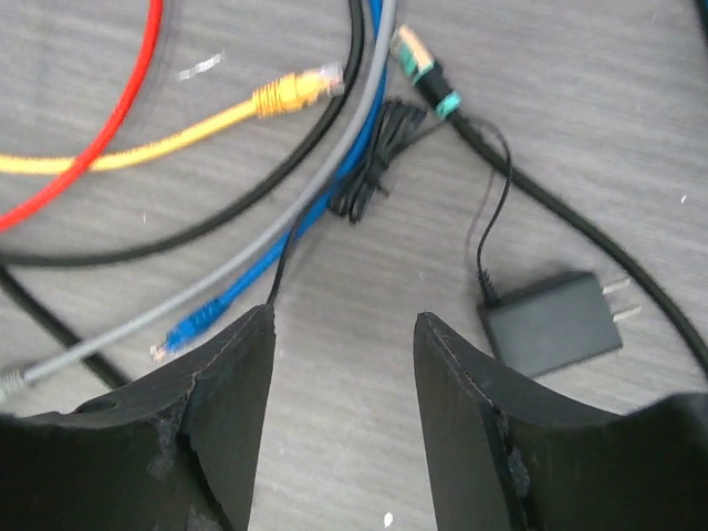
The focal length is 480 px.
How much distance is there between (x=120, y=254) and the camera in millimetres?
237

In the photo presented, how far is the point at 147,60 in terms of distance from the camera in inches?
8.92

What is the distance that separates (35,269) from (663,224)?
31.0 cm

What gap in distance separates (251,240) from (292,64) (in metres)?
0.088

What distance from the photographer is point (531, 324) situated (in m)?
0.200

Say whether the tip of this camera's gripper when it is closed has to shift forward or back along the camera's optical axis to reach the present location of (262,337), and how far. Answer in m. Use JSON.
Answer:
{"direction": "back", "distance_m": 0.019}

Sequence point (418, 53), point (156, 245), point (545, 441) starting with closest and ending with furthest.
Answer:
point (545, 441) → point (418, 53) → point (156, 245)

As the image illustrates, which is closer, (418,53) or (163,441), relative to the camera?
(163,441)

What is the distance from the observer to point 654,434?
0.037m

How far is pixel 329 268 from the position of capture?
232 mm

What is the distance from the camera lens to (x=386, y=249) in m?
0.230

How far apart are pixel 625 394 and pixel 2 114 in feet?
1.117

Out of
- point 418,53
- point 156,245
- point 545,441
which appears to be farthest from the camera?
point 156,245

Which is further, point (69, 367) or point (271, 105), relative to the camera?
point (69, 367)

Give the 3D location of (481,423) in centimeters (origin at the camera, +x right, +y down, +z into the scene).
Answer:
(1.9, 2.4, 7.2)

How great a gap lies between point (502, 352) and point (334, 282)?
0.083 metres

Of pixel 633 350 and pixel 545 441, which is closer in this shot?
pixel 545 441

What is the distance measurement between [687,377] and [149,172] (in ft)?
0.903

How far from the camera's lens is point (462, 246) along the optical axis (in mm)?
227

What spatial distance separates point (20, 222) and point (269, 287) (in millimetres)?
137

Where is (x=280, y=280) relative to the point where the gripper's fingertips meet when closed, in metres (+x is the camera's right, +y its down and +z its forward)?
(-0.031, -0.010, 0.081)

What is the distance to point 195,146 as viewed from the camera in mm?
237

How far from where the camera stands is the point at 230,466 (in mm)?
97

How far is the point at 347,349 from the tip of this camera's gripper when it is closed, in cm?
8.7

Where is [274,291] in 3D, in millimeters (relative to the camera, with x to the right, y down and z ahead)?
(-38, 13, 231)

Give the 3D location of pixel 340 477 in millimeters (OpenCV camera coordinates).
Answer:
(-7, 104, 234)

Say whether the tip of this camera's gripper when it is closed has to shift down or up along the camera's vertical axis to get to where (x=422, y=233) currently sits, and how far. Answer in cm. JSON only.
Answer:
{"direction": "up", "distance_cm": 3.2}
